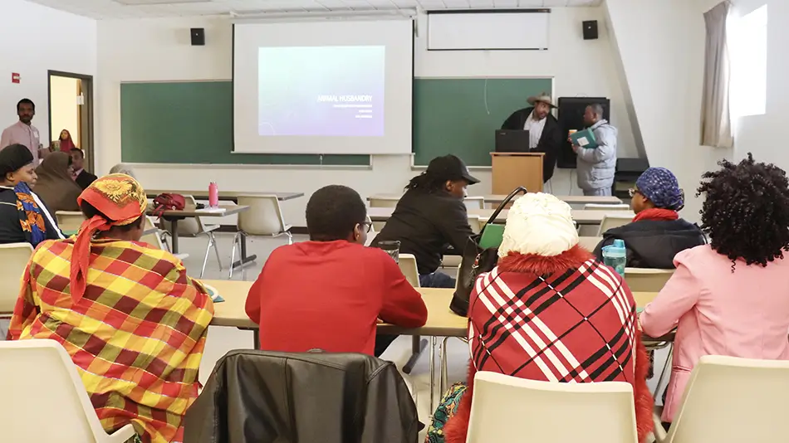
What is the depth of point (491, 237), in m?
2.301
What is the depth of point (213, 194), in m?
6.193
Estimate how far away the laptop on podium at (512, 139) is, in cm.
829.7
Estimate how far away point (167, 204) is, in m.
5.898
